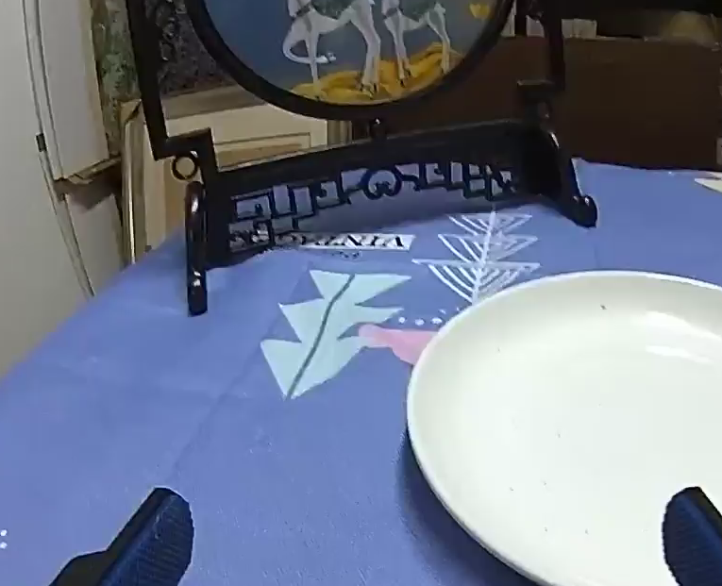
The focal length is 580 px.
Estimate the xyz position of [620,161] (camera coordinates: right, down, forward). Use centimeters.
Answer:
(55.9, -29.6, 115.8)

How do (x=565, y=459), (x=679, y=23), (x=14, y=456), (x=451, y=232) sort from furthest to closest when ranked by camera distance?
(x=679, y=23) > (x=451, y=232) > (x=14, y=456) > (x=565, y=459)

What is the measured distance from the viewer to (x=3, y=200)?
1165 millimetres

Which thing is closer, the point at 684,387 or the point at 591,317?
the point at 684,387

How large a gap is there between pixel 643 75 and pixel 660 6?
0.672 ft

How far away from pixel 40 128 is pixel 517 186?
3.950 feet

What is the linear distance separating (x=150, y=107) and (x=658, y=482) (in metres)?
0.462

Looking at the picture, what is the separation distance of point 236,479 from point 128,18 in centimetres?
37.7

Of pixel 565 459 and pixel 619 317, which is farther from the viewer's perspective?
pixel 619 317

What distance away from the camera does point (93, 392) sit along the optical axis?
0.372 m

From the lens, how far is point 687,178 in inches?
24.77

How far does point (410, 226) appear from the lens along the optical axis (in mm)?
567

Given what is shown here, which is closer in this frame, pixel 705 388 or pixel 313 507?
pixel 313 507

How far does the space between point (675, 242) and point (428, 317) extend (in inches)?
10.27

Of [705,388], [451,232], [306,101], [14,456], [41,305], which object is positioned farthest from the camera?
[41,305]

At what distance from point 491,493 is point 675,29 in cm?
124.7

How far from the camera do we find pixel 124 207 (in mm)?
1485

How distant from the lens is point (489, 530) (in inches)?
7.68

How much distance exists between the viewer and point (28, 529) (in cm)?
25.7

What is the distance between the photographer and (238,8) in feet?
1.466

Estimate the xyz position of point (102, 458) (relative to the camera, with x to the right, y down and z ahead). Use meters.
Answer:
(-0.155, 0.094, 0.309)

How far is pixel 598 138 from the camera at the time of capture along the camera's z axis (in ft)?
3.788

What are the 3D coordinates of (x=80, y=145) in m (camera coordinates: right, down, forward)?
(-0.744, -0.393, 1.373)
